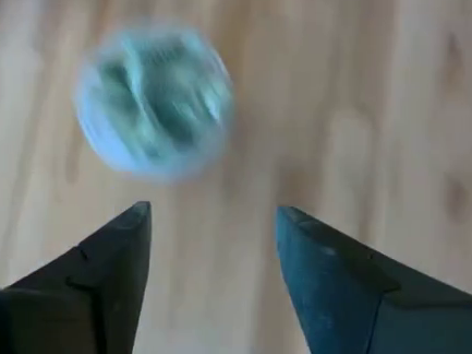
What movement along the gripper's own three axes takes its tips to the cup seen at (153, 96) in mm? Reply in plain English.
Relative to the jaws and in their own frame, the cup seen at (153, 96) is 33 millimetres to the left, 16 millimetres up and 137 millimetres forward.
